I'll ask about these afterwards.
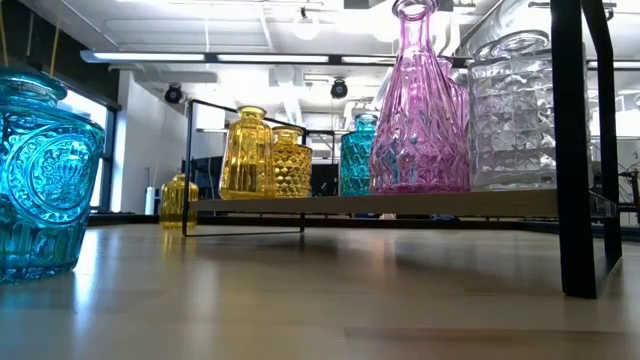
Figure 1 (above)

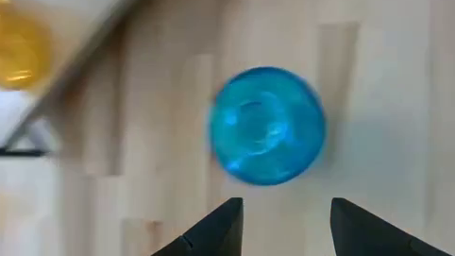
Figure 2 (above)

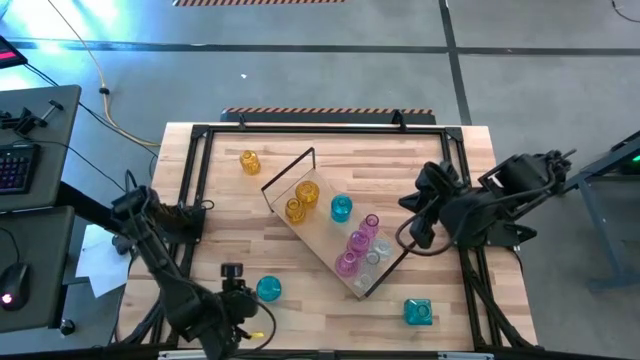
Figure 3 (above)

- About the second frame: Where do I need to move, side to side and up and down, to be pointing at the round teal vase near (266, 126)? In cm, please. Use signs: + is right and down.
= -0.9, -1.6
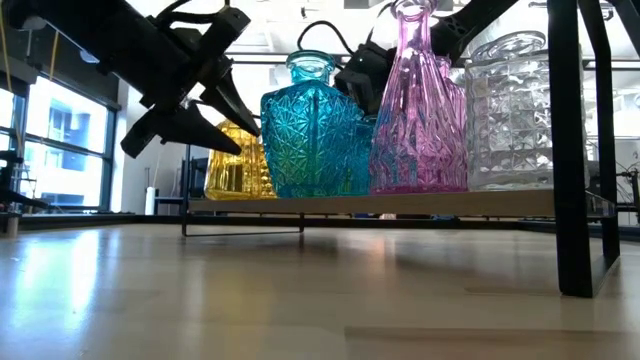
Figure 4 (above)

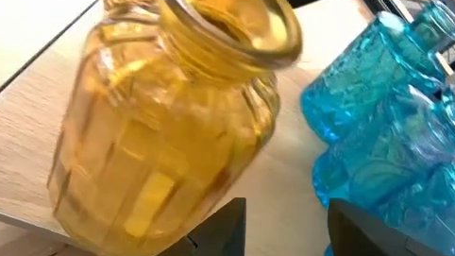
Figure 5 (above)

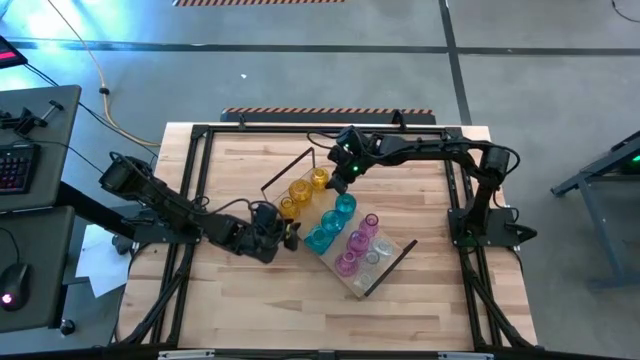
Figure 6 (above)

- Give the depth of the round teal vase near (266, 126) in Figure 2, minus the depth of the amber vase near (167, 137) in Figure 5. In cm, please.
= 7.3
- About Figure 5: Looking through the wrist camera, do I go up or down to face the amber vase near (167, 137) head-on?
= up
